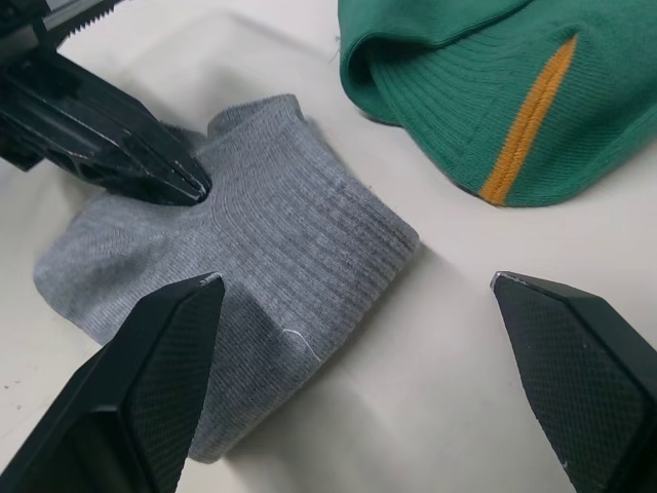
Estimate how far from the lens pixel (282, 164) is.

125 mm.

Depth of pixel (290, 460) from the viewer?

103 mm.

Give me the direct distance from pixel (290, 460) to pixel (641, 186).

121 mm.

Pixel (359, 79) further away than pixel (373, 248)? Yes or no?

Yes.

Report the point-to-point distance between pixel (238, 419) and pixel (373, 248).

53 mm.

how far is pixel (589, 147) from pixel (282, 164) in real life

87 mm.

